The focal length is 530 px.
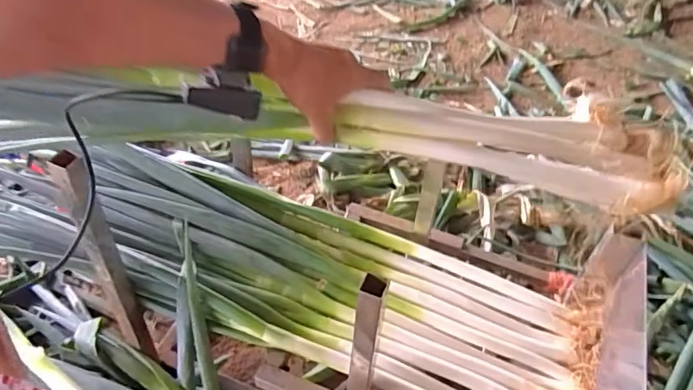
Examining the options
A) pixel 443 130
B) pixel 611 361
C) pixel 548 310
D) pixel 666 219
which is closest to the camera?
pixel 443 130

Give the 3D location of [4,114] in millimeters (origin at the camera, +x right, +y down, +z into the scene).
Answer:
(-377, -88, 578)

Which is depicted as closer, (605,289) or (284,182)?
(605,289)

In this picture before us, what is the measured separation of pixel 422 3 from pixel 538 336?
63.83 inches

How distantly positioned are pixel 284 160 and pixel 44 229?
645mm

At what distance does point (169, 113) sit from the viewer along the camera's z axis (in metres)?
0.557

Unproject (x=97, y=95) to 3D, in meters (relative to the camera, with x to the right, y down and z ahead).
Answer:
(-0.258, -0.103, 0.544)

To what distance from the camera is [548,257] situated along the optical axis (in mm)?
1105

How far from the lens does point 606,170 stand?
0.495 m

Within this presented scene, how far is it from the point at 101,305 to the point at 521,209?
91.3cm

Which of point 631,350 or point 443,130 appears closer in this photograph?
point 443,130

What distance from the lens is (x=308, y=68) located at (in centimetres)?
51.9

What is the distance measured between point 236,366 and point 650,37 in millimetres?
1833

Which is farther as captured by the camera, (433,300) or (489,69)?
(489,69)

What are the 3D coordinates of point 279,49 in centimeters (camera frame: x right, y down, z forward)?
(-6.2, -13.6, 49.4)

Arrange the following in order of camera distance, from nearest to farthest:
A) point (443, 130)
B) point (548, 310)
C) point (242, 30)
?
point (242, 30) → point (443, 130) → point (548, 310)

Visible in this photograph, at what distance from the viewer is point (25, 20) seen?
35.7 cm

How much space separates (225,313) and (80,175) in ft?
0.859

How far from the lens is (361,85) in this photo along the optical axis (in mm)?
543

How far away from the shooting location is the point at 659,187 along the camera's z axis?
0.471 meters

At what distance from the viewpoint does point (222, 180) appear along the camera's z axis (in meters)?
0.899

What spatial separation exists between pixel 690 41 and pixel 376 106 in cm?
185.6

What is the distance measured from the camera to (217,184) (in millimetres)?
867
